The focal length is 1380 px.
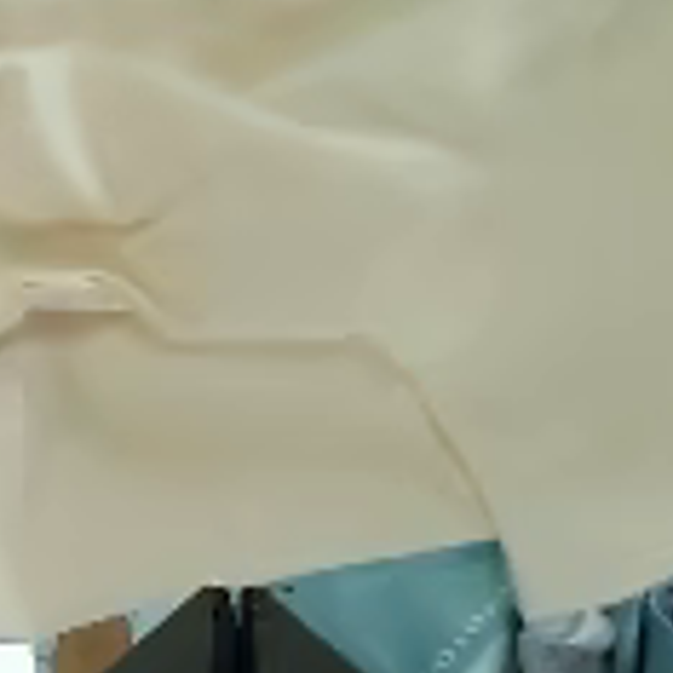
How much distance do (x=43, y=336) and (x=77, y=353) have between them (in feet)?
0.048

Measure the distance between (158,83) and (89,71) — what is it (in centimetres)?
2.7

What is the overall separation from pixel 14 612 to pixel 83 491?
0.041 meters

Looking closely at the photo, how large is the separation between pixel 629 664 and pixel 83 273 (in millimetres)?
443

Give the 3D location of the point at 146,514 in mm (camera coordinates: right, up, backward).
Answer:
(-55, -52, -396)

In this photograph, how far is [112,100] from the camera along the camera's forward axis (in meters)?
0.384

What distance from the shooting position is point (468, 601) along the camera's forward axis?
635mm

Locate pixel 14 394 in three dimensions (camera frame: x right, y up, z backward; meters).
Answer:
(-0.084, -0.015, -0.355)

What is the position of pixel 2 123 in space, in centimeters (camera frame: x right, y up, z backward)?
(-8.4, 5.4, -34.7)

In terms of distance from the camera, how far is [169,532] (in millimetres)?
402

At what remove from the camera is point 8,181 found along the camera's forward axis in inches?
13.78

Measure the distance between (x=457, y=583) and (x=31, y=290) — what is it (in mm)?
322

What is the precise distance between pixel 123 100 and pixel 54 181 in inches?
1.50

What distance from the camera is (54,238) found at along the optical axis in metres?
0.368

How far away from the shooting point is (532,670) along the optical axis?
0.694 m

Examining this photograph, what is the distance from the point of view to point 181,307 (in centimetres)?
40.8

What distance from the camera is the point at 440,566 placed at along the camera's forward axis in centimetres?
60.5

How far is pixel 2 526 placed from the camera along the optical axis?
0.350 meters
